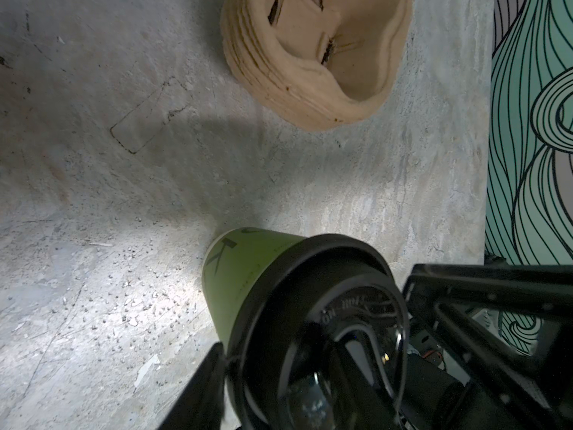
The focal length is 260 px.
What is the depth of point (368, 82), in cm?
16.5
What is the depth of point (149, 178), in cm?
17.2
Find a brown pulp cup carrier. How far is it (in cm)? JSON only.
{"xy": [315, 31], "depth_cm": 18.1}
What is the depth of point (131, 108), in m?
0.16
